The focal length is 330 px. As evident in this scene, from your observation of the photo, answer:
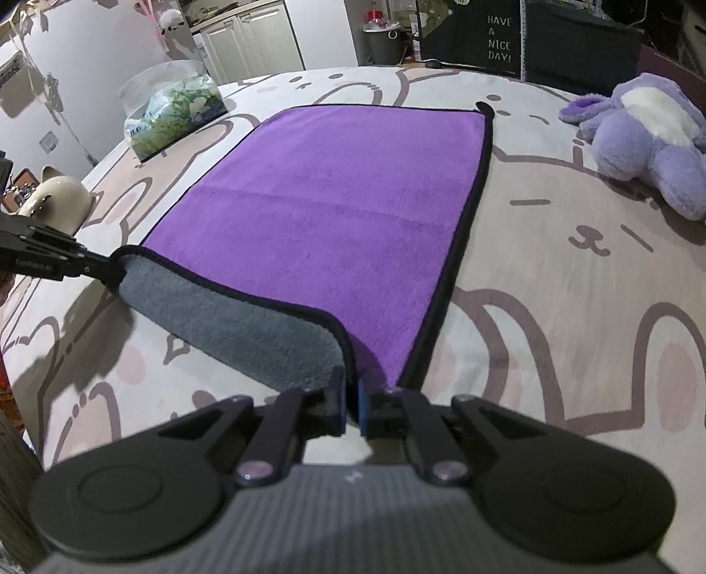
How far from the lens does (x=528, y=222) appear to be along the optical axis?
0.215 m

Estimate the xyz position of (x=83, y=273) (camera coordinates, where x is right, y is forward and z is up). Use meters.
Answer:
(-0.249, 0.227, 0.025)

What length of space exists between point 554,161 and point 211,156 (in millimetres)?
399

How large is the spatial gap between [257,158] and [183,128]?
0.247 meters

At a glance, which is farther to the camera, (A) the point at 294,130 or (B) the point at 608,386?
(A) the point at 294,130

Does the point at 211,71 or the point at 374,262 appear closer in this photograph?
the point at 374,262

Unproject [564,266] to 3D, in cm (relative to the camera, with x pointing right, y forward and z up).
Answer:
(14.5, 19.0, 2.4)

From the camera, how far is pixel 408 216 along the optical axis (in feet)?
0.768

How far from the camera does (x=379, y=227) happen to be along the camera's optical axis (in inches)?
9.19

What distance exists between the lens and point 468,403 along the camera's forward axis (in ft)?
0.276

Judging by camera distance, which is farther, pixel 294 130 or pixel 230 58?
pixel 230 58

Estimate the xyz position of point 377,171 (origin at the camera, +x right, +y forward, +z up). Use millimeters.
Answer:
(21, 270, 112)

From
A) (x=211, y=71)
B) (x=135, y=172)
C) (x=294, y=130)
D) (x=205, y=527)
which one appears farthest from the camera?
(x=211, y=71)

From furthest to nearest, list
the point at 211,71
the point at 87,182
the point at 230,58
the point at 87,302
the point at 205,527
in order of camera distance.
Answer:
the point at 211,71 > the point at 230,58 > the point at 87,182 > the point at 87,302 > the point at 205,527

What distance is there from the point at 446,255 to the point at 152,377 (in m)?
0.226

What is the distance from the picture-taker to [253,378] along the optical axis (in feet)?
0.592

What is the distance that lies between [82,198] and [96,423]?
0.405 m

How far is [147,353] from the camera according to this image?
21.8cm

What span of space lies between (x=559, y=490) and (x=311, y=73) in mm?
628

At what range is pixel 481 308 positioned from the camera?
187 mm

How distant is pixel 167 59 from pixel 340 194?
1.145 metres

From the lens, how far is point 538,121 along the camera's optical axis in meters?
0.290

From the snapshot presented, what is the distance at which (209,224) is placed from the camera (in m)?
0.276
